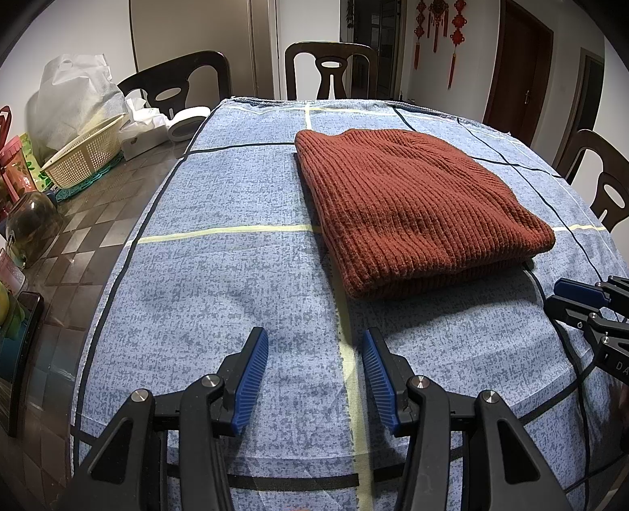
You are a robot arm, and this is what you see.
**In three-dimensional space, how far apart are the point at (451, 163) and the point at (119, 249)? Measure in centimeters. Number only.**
31.4

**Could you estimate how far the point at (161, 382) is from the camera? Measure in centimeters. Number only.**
9.9

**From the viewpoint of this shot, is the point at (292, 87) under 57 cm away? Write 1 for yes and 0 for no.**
0

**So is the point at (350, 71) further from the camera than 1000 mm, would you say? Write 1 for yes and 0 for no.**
1

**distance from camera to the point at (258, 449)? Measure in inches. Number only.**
3.2

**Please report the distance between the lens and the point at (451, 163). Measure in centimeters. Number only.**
18.6

